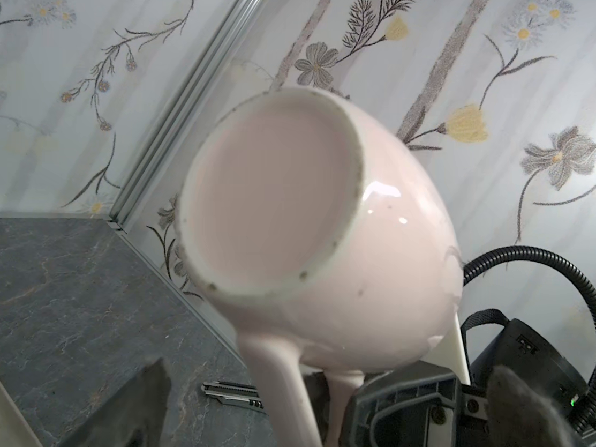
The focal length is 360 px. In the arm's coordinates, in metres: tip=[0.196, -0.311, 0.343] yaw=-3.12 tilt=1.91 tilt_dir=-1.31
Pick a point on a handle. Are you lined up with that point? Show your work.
Handle: pixel (271, 355)
Going straight down, the gripper lands at: (325, 383)
Offset right in the picture ≈ -0.016 m
Offset up in the picture ≈ -0.003 m
Picture right, in the arm's axes = (cos(yaw), sin(yaw)) = (cos(-3.12), sin(-3.12)) = (-1.000, -0.022)
Picture up, in the arm's axes = (-sin(yaw), cos(yaw)) = (0.022, -1.000)
Move = offset right × picture right + offset up × picture up = -0.016 × (-1.000, -0.022) + (-0.003) × (0.022, -1.000) = (0.016, 0.003) m
New position = tip + move = (0.196, -0.311) + (0.016, 0.003) = (0.212, -0.308) m
Distance to move = √(0.016² + 0.003²) = 0.016 m
Lined up (within 0.02 m)? 0.016 < 0.02, so yes
